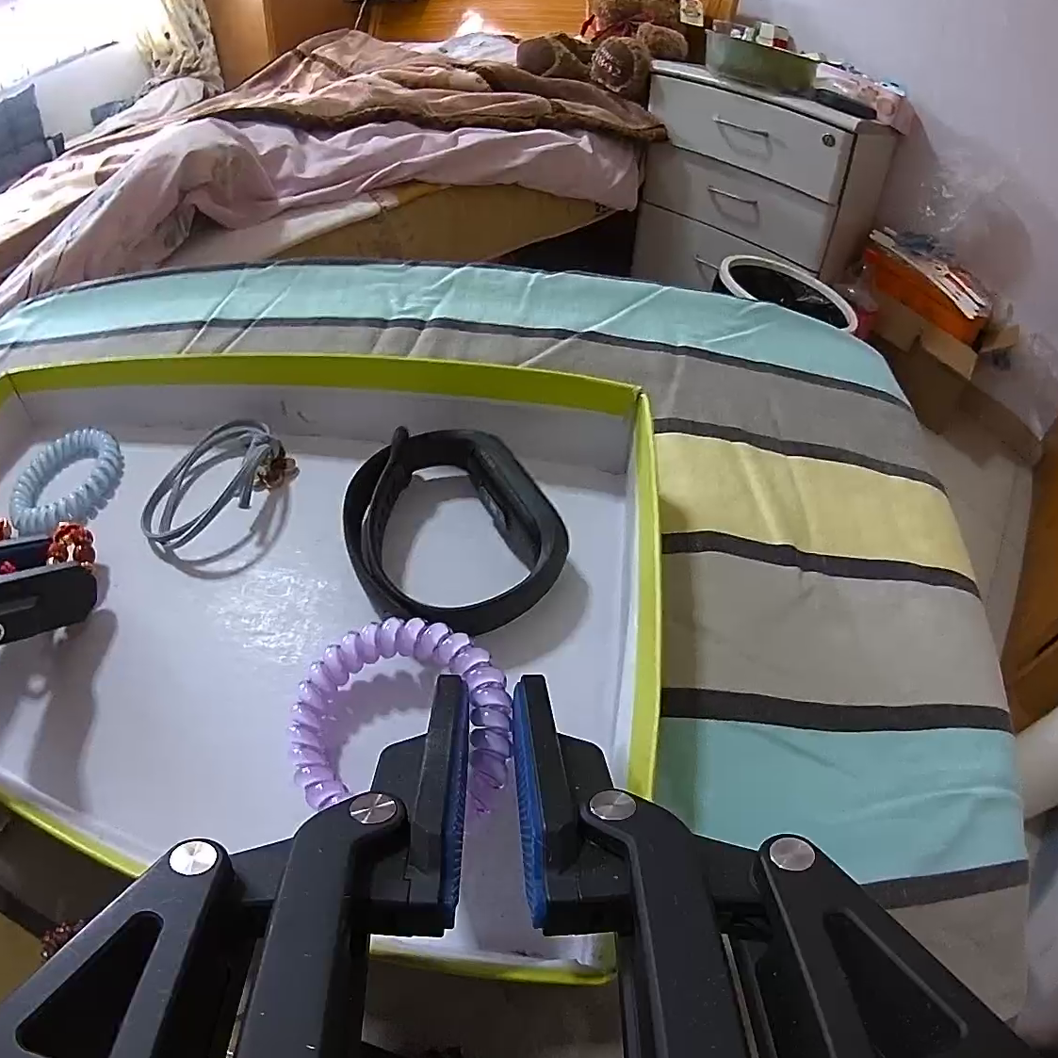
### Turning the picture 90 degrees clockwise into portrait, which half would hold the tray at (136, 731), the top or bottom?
Top.

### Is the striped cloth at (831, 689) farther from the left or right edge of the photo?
Left.

